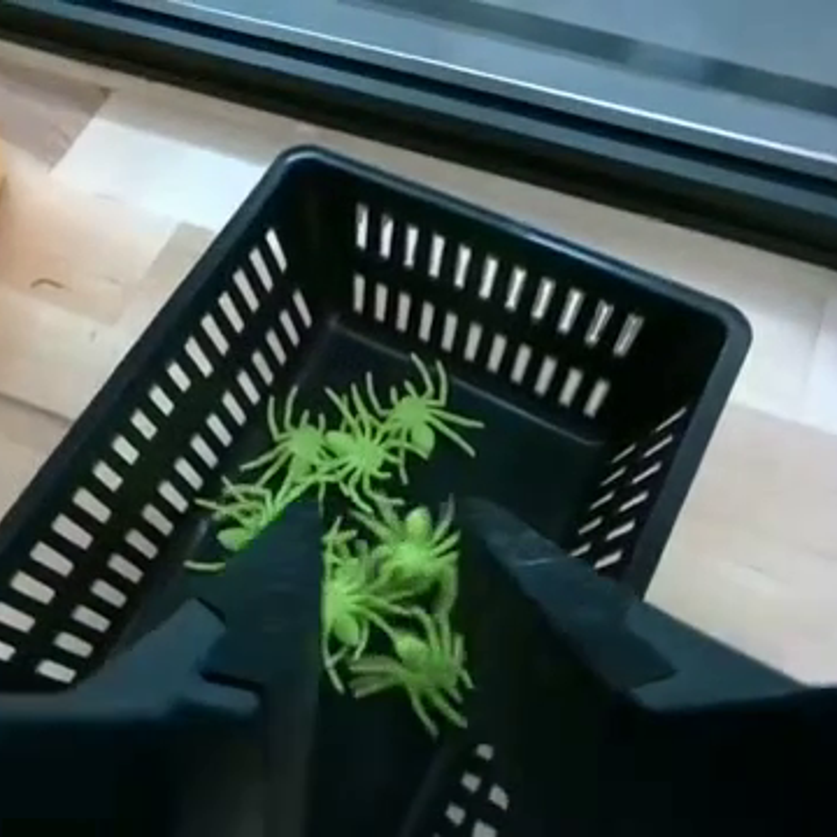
Looking down the gripper's axis, the fingertips are behind the black tray at (129, 466) by 2 inches.
Measured against the claw, the black tray at (129, 466) lies left.
